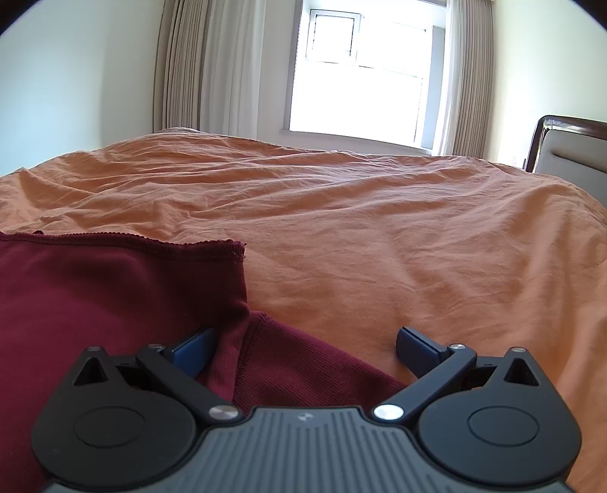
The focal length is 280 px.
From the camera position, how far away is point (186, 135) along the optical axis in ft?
1.79

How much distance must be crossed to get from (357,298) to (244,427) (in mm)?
128

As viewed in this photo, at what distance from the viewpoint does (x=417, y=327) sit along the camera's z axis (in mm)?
146

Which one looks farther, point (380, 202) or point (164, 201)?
point (380, 202)

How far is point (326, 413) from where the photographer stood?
0.06 m

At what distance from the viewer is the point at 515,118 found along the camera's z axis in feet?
4.84

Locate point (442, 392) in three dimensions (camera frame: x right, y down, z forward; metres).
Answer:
(0.038, 0.036, 0.066)

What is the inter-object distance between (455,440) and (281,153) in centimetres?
61.3

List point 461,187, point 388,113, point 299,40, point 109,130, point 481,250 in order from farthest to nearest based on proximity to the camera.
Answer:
point 388,113
point 299,40
point 109,130
point 461,187
point 481,250

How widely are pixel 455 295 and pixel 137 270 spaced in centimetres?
20.3

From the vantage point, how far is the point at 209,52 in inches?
77.44

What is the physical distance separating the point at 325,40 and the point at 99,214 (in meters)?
3.06

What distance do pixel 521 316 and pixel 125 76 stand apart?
109.83 inches

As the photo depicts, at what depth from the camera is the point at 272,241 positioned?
23.3cm

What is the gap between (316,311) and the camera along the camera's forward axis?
0.520 feet

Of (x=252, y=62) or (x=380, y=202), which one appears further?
(x=252, y=62)

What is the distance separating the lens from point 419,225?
0.918 ft

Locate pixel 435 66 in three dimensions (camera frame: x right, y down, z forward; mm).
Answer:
(1330, -2013, 2156)

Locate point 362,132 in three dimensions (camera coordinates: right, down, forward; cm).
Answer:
(55.6, -129.5, 257.7)

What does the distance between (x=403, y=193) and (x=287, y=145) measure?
231.3 cm

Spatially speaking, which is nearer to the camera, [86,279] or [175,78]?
[86,279]

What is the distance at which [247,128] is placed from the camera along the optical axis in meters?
2.31

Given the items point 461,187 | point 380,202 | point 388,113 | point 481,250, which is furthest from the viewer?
point 388,113
